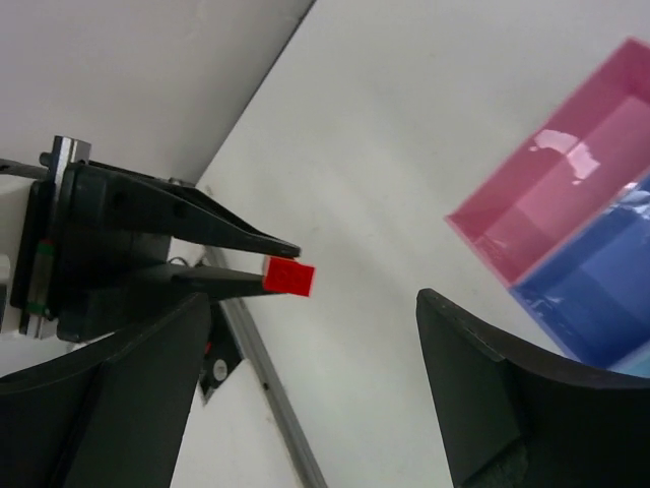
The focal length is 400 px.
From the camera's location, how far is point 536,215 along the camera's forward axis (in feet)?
1.112

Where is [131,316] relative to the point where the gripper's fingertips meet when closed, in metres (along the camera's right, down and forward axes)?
(-0.081, 0.012, 0.028)

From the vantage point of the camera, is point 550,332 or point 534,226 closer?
point 550,332

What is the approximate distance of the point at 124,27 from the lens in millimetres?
573

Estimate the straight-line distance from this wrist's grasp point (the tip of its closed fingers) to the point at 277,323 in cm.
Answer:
39.4

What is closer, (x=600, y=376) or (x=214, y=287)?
(x=600, y=376)

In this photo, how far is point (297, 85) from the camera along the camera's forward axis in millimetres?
583

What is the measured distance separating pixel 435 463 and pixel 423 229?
0.221 m

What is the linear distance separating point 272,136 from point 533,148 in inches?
15.61

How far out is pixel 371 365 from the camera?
0.425 m

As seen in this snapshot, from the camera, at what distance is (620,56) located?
0.263 metres

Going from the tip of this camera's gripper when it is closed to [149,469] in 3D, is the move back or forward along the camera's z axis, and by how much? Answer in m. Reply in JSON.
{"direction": "back", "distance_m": 0.050}

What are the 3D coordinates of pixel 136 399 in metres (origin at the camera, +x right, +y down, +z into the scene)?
(-0.044, 0.035, 0.093)

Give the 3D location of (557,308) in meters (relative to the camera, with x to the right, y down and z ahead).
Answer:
(0.183, 0.049, 0.317)

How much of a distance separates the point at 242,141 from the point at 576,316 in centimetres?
52.7

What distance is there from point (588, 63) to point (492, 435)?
0.367 meters

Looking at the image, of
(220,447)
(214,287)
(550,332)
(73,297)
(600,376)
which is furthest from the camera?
(220,447)

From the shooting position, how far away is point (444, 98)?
41.9 cm

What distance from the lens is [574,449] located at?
0.188ft

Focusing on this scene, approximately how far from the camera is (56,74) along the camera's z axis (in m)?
0.571

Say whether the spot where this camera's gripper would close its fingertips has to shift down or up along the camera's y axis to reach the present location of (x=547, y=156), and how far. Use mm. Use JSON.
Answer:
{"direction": "up", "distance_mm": 91}

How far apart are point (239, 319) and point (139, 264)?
0.382 metres

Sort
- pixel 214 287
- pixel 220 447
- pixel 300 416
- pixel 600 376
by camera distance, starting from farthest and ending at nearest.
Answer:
pixel 220 447 > pixel 300 416 > pixel 214 287 > pixel 600 376

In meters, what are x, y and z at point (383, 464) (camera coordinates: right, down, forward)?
(0.056, 0.216, 0.397)

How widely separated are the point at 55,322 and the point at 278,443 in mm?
399

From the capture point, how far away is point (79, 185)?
0.151 m

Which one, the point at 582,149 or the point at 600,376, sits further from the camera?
the point at 582,149
